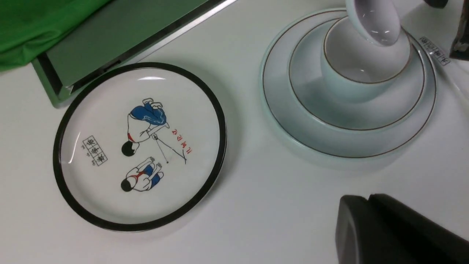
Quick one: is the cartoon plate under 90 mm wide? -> no
